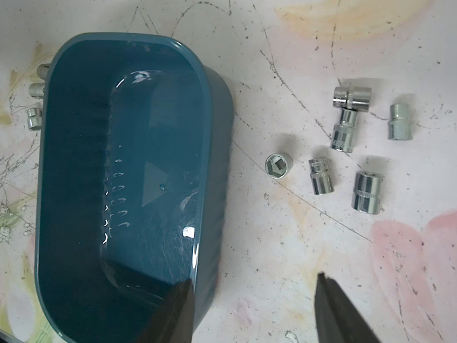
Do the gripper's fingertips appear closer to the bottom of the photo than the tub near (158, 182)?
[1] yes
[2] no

[1]

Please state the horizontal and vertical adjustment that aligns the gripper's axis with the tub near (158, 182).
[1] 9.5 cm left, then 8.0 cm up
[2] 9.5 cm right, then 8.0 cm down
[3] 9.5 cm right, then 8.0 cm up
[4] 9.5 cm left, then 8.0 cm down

[4]

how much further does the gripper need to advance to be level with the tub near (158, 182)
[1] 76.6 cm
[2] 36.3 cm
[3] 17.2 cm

[3]

